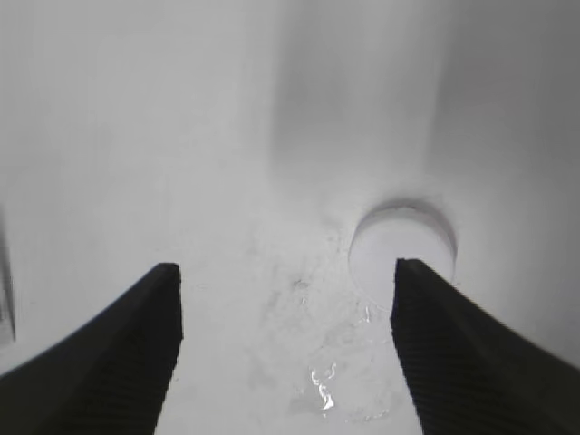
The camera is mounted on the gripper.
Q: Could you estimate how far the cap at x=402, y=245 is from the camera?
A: 0.176 m
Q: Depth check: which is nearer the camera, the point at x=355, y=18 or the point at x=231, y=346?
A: the point at x=355, y=18
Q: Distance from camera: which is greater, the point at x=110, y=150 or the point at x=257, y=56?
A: the point at x=110, y=150
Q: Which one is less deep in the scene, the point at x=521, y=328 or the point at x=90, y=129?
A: the point at x=521, y=328
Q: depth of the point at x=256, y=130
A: 0.183 m
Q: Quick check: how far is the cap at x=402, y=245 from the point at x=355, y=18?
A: 0.087 m
